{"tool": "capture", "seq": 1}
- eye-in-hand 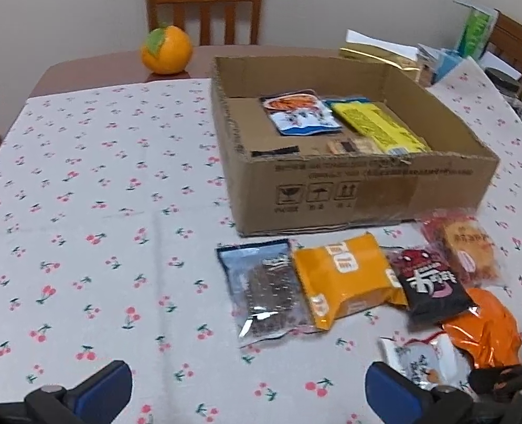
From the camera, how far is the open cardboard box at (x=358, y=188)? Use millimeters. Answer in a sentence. The distance from the camera to the open cardboard box at (x=358, y=188) is 309 mm.
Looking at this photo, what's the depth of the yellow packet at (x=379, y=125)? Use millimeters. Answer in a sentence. Measured from the camera, the yellow packet at (x=379, y=125) is 429 mm away.
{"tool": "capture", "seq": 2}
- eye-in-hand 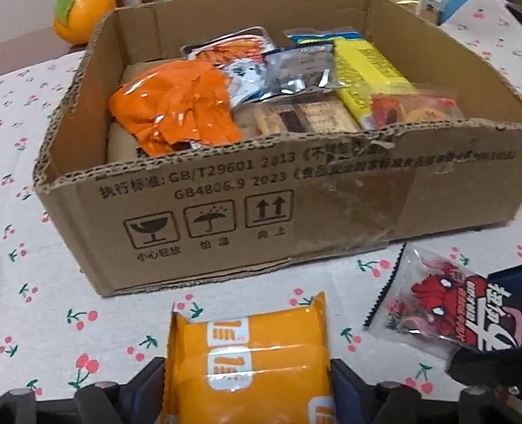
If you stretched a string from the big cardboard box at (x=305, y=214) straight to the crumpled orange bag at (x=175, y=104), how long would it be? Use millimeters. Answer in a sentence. In the real scene, the big cardboard box at (x=305, y=214) and the crumpled orange bag at (x=175, y=104) are separated by 102 mm, point to point.
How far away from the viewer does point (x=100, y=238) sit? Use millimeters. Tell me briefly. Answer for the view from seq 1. The distance from the camera to point (x=100, y=238) is 307 mm.
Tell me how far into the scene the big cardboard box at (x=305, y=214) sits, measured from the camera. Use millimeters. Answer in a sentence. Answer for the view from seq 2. Relative to the camera, the big cardboard box at (x=305, y=214) sits at a depth of 166 mm.
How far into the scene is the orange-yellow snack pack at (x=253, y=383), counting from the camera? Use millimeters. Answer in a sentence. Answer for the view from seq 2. Looking through the camera, the orange-yellow snack pack at (x=253, y=383) is about 123 mm away.
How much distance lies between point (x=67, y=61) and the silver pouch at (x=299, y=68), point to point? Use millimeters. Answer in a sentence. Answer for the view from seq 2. From point (x=67, y=61) to the silver pouch at (x=299, y=68) it is 284 mm.
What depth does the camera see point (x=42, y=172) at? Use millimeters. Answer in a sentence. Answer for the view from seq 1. From where the picture was taken, point (x=42, y=172) is about 372 mm away.
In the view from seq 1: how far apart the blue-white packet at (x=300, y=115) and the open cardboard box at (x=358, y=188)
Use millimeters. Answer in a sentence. The blue-white packet at (x=300, y=115) and the open cardboard box at (x=358, y=188) are 164 mm apart.
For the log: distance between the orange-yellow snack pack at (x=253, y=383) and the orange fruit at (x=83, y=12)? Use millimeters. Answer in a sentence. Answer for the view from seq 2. The vector from the orange-yellow snack pack at (x=253, y=383) to the orange fruit at (x=83, y=12) has a length of 438 mm.
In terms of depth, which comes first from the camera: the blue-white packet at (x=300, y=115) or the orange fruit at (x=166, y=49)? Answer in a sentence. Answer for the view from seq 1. The nearer to the camera, of the blue-white packet at (x=300, y=115) and the orange fruit at (x=166, y=49), is the blue-white packet.
